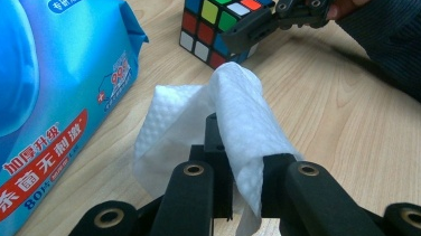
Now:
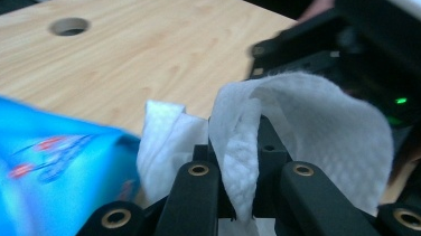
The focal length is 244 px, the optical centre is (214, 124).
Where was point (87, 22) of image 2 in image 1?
out of view
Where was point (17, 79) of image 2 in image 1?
out of view
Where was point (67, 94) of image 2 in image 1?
hidden
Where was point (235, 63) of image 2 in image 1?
hidden
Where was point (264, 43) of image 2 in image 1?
moved
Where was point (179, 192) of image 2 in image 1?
on the gripper
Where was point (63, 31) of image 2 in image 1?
out of view
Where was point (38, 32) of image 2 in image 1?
out of view
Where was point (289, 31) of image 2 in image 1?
moved
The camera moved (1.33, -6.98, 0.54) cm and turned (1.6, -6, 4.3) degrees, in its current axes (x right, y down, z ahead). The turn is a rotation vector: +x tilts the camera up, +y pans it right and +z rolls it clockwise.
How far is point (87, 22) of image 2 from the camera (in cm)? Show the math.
Same point in image 1: out of view, so can't triangulate
Depth by eye ≈ 34.0 cm
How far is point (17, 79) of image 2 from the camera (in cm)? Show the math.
Same point in image 1: out of view, so can't triangulate
Depth by eye ≈ 25.3 cm
